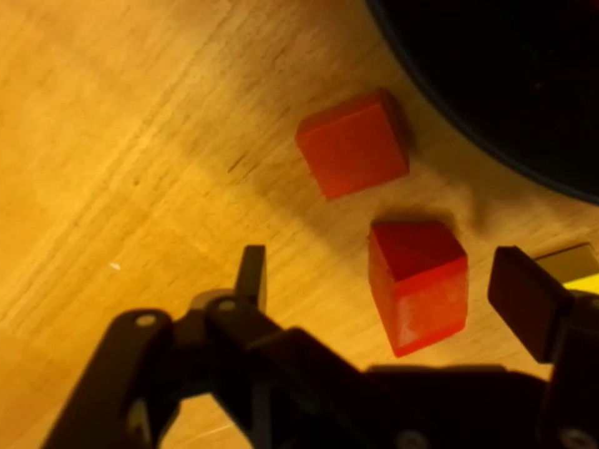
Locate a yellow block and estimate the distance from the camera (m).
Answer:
[574, 265], 0.178 m

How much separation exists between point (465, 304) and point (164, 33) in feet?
0.492

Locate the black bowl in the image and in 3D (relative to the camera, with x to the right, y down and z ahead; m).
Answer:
(525, 118), at (0.055, -0.026, 0.112)

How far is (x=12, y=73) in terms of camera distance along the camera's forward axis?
18.0cm

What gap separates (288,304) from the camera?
0.229m

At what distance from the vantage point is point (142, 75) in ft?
0.566

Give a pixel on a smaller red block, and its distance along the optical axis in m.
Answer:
(352, 153), 0.158 m

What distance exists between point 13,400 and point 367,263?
28.5 centimetres

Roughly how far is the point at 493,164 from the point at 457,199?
0.062 ft

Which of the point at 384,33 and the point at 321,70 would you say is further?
the point at 321,70

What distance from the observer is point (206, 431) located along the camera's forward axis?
1.015ft

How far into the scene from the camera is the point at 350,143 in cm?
15.6

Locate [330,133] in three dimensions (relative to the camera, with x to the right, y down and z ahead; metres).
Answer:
(0.010, -0.031, 0.156)

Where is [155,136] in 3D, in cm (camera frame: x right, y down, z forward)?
(-5.9, -3.6, 18.6)

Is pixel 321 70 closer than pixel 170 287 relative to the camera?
Yes

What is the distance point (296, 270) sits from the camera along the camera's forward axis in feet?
0.707

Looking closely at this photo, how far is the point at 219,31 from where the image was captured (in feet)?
0.522

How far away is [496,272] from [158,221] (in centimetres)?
14.5

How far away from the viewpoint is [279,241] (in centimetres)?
20.7

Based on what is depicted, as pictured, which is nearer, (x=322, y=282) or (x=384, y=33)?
(x=384, y=33)
